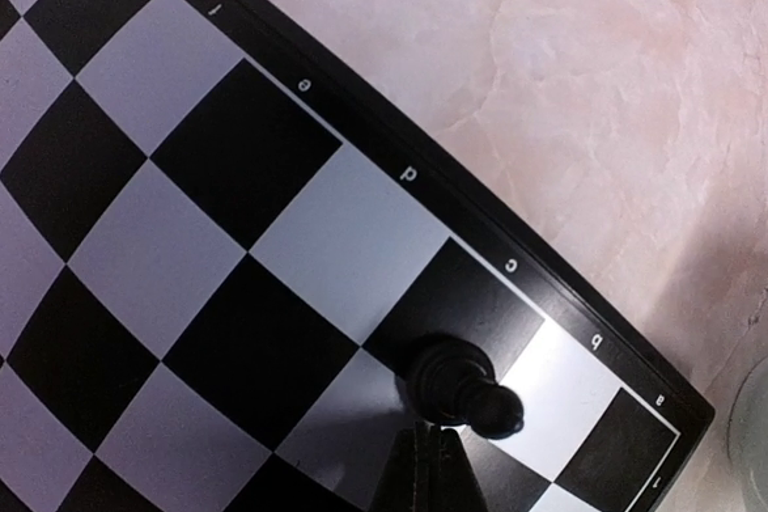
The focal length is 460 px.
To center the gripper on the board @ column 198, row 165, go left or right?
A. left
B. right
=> A. left
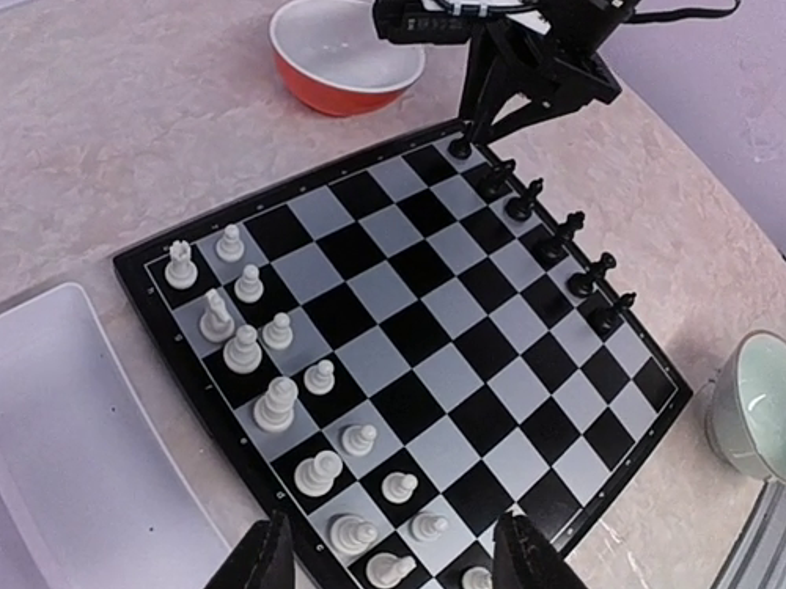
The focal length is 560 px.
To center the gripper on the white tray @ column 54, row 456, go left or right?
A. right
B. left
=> B. left
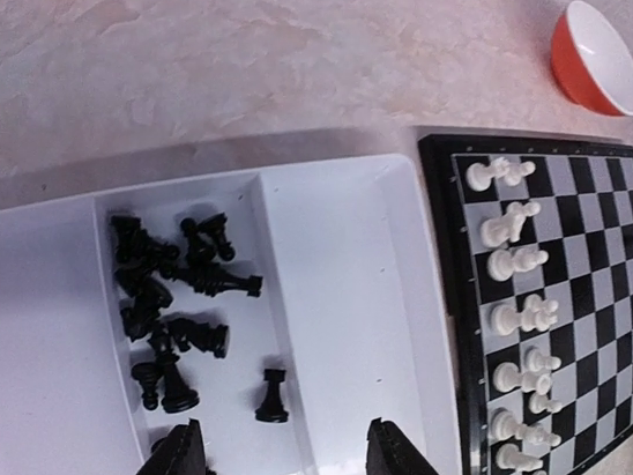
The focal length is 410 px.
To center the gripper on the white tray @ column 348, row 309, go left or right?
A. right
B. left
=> A. right
